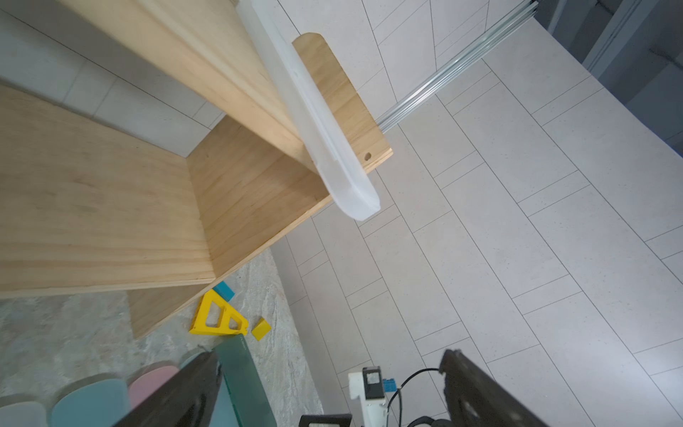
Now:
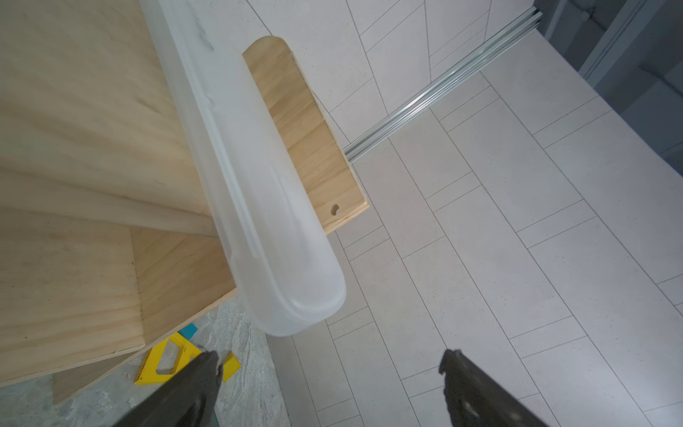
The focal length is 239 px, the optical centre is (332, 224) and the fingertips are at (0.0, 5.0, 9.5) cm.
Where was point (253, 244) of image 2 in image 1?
[333, 152]
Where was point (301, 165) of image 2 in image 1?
[340, 127]
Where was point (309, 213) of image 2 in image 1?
[353, 155]
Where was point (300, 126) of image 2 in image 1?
[338, 99]
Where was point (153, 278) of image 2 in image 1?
[220, 227]
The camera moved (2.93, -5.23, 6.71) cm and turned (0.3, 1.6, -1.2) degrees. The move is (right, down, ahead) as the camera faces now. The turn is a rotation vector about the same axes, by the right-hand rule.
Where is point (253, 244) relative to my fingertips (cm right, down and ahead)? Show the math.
In image 1: (333, 152)
Lens distortion: small, but non-square pixels can throw off triangulation
Depth ≈ 9.9 cm
Right of the camera = (x - centre x) × depth / focal length = (253 - 332) × 9.9 / 239 = -3.3 cm
Down from the camera = (y - centre y) × depth / focal length = (244 - 224) × 9.9 / 239 = 0.8 cm
From the fingertips = (right, down, depth) - fingertips = (-3.3, 0.8, 9.9) - (0.0, 5.0, 9.5) = (-3.3, -4.2, 0.4) cm
Is that point where the fingertips would close? no
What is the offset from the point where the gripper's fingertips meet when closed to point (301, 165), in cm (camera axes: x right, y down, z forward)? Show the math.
In image 1: (340, 127)
Lens distortion: small, but non-square pixels can throw off triangulation
Depth ≈ 19.7 cm
Right of the camera ≈ -2.5 cm
Down from the camera ≈ -4.5 cm
From the fingertips = (right, down, depth) - fingertips = (-2.5, -4.5, 19.7) - (0.0, 5.0, 9.5) = (-2.5, -9.5, 10.2) cm
Is that point where the fingertips would close? no
